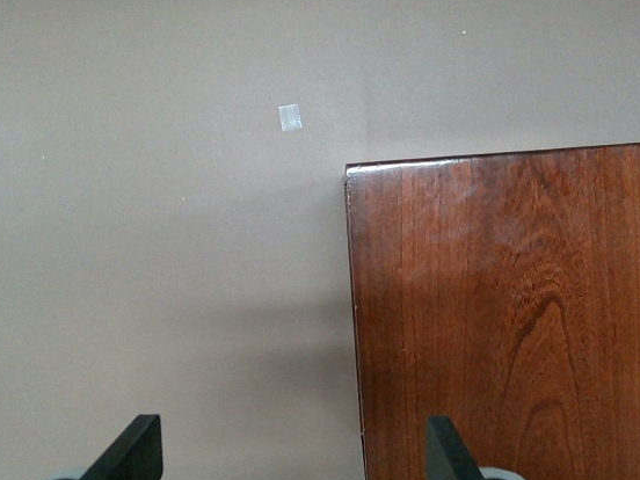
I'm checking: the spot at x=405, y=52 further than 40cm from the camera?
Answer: yep
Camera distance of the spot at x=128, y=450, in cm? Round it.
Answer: 13cm
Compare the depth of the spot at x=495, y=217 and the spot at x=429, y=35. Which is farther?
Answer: the spot at x=429, y=35
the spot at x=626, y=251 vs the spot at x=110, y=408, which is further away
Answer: the spot at x=110, y=408
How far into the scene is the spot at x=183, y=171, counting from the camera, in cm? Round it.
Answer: 56cm
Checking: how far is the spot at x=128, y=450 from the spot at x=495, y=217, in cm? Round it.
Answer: 30cm
